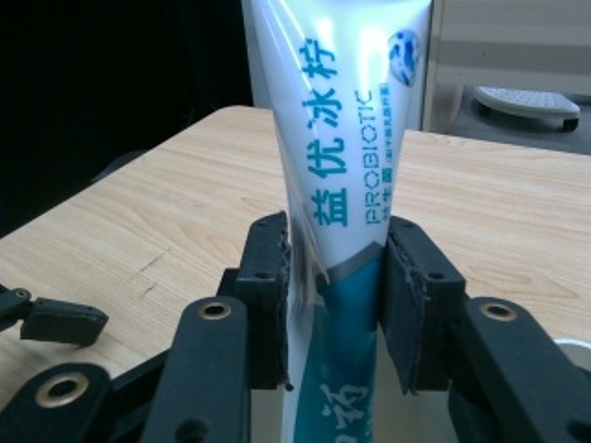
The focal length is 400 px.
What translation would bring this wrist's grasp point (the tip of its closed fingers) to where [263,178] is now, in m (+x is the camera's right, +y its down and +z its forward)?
(-0.040, -0.048, 0.273)

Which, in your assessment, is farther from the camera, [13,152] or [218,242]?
[13,152]

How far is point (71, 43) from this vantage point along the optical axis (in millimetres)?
1211

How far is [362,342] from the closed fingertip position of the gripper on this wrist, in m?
0.032

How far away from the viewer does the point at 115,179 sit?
412 millimetres

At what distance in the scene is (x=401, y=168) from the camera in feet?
1.225

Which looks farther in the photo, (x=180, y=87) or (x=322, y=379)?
(x=180, y=87)

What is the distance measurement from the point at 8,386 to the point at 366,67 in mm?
264

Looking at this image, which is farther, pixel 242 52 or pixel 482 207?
pixel 242 52

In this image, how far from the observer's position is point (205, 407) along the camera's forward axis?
49 mm

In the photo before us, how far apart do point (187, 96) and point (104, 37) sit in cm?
30.9

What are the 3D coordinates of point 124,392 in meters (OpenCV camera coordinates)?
(-0.026, 0.026, 0.060)

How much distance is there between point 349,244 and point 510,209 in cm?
27.5

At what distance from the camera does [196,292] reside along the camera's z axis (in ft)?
0.900

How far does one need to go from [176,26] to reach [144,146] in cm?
49.8

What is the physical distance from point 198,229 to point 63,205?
0.494 feet

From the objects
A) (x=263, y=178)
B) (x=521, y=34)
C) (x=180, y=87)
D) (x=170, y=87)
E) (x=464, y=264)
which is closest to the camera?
(x=464, y=264)

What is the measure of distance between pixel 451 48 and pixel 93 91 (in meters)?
1.158

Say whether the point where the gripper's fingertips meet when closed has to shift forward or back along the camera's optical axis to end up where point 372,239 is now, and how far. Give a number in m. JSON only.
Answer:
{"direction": "back", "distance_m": 0.029}

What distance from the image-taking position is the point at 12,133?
1.147 metres

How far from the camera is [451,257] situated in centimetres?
27.3

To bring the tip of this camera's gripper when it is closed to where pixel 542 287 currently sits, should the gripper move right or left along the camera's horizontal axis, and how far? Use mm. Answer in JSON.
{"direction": "right", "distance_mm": 143}

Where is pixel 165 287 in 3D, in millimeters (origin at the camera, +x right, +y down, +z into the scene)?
(-91, 46, 281)

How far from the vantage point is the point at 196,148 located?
45.1 centimetres

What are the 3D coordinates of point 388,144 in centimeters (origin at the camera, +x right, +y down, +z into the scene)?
(1.8, -1.5, 7.9)

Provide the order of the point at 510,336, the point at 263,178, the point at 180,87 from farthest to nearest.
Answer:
the point at 180,87 → the point at 263,178 → the point at 510,336

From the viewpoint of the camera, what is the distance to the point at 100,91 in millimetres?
1342
